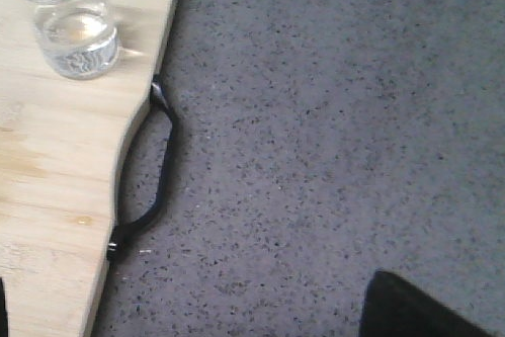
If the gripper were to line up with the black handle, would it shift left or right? To line up with the black handle, the gripper must shift left.
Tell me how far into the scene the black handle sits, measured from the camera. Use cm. The camera sees the black handle at a depth of 24 cm.
